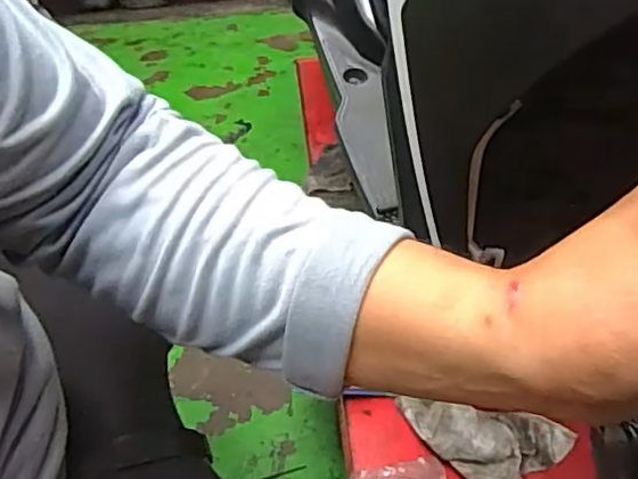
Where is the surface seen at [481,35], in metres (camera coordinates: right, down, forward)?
(0.105, -0.131, 0.422)

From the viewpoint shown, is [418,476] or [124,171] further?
[418,476]

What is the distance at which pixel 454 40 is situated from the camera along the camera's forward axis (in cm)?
43.5

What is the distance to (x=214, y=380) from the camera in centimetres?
100.8

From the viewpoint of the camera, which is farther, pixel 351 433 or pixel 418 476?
pixel 351 433

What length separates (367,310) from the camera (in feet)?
0.85

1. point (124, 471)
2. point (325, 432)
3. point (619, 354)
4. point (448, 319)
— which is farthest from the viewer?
point (325, 432)

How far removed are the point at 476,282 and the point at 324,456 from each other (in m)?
0.70

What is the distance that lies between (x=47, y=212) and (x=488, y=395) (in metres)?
0.21

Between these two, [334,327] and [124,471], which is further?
[124,471]

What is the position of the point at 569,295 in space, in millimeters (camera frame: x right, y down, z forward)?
(84, 19, 219)

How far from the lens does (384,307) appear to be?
25.6 cm

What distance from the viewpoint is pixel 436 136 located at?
1.560 ft

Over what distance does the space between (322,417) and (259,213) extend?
2.267 ft

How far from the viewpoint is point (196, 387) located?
100.2 centimetres

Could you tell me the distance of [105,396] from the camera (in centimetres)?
51.7

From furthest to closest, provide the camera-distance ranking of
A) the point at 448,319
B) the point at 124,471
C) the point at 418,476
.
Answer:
the point at 418,476, the point at 124,471, the point at 448,319

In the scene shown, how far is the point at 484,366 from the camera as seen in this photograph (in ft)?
0.78

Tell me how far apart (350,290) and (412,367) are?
3.9 centimetres

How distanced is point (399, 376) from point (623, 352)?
92 millimetres

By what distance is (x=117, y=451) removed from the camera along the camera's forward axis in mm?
478

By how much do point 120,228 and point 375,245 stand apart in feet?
0.41

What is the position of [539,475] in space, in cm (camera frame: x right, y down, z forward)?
(23.3, 24.8, 68.5)
